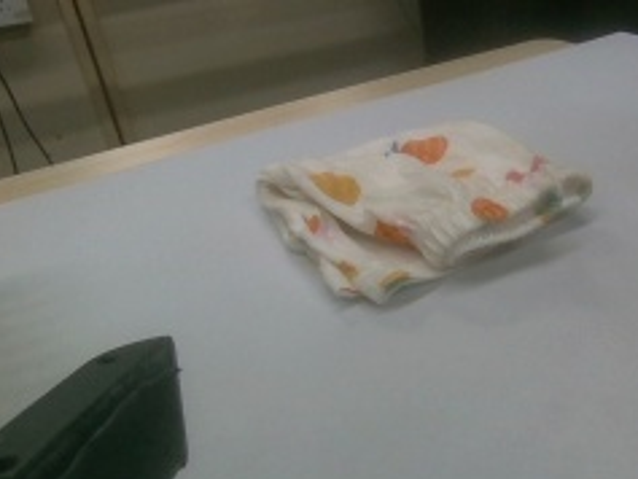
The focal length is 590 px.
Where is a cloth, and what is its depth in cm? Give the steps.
Position in the image: (397, 208)
Edge pixels: (287, 244), (574, 172)
Span in the image = sqrt((574 - 287)**2 + (244 - 172)**2) = 296 px
Actual span ~ 15.2 cm
Depth = focal length * actual span / span in the image = 590 * 15.2 / 296 = 30.3 cm
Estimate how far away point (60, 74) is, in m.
1.21
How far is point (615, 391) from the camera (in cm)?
21.6
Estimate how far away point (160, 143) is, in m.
0.47
